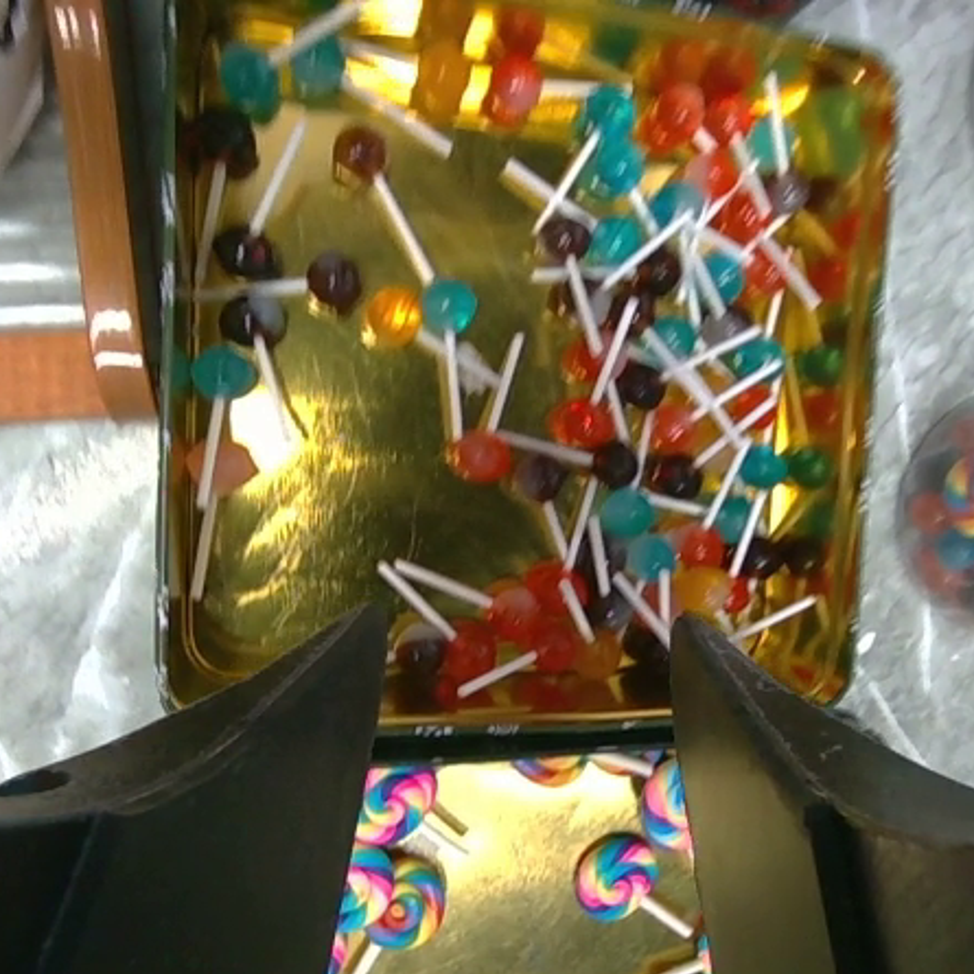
Side of the rainbow lollipop seen at <618, 870> with respect to the end effector: left or right? Tell me briefly.
Right, that's it.
How far back from the lens is the rainbow lollipop seen at <618, 870>? Tell me briefly.
It's roughly 25.9 centimeters from the lens.
